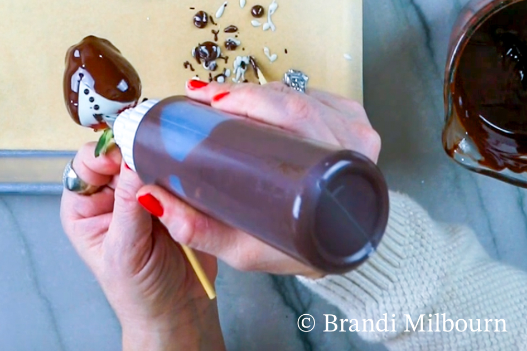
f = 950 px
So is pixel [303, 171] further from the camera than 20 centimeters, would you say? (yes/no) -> yes
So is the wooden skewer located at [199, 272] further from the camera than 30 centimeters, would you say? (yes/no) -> yes
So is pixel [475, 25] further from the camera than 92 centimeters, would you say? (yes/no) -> no
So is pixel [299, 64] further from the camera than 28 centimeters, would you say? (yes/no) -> yes
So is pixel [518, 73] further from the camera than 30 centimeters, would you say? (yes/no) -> yes
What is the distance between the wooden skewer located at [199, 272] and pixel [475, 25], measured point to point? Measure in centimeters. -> About 20.9 centimeters, straight-line.
